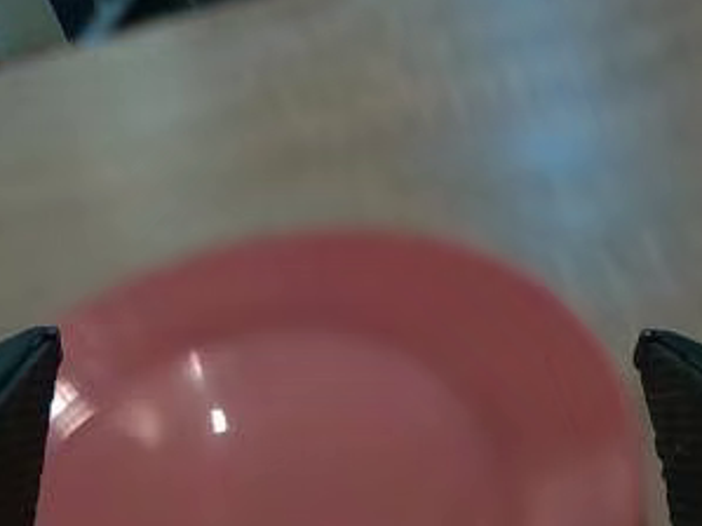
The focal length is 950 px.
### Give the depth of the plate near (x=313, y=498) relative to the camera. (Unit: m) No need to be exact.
0.24m.

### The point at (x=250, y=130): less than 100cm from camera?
Yes.

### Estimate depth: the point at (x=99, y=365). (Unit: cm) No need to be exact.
29cm.

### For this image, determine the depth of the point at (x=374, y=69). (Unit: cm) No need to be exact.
44cm.

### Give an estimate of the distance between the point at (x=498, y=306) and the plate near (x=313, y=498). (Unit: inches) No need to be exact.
3in.

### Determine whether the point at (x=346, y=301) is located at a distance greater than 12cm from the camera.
Yes.

